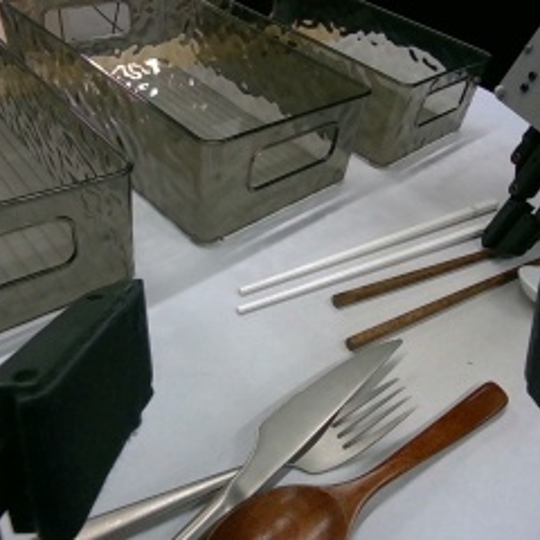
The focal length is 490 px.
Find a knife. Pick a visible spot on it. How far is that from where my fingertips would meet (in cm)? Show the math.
Where the fingertips would meet: at (342, 303), depth ~ 11.4 cm
Knife: at (293, 426), depth ~ 22.8 cm
Forward = object depth - fingertip depth = 22.8 - 11.4 = 11.4 cm
Right of the fingertips ~ -1.3 cm
Down from the fingertips ~ 6.5 cm
Total distance = sqrt(forward**2 + right**2 + down**2) = sqrt(11.4**2 + (-1.3)**2 + 6.5**2) = 13.2 cm
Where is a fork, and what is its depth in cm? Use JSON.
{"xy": [356, 430], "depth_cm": 23.6}
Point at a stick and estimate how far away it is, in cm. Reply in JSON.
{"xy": [428, 309], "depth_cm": 30.7}
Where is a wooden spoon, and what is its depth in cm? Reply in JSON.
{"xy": [300, 511], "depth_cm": 19.3}
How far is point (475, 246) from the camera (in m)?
0.370
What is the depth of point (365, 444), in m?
0.232
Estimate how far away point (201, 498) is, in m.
0.205
